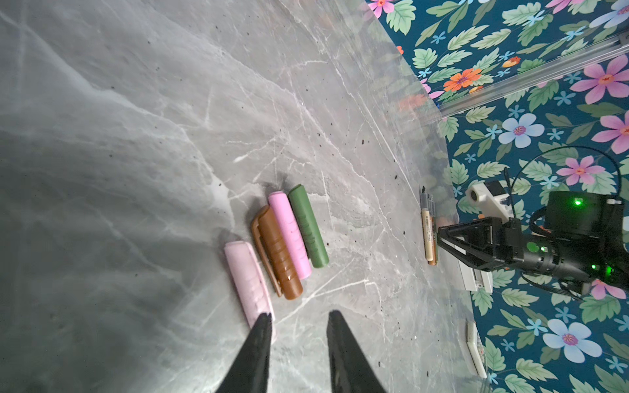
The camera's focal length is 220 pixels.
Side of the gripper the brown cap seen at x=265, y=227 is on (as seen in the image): left
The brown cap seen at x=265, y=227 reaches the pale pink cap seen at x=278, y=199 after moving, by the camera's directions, 0.7 cm right, 1.6 cm up and 0.9 cm forward.
